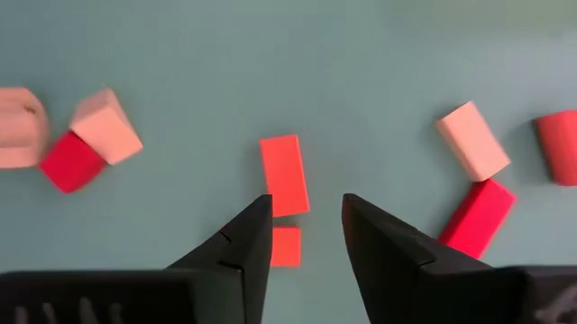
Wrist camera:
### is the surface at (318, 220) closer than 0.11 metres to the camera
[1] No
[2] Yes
1

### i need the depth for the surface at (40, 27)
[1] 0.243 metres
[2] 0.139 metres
1

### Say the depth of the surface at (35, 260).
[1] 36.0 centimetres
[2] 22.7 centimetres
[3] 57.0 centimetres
2

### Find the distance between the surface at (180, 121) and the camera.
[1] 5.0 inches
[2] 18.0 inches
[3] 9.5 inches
3

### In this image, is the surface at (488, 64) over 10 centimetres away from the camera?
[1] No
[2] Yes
2

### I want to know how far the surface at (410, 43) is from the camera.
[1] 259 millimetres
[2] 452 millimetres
1

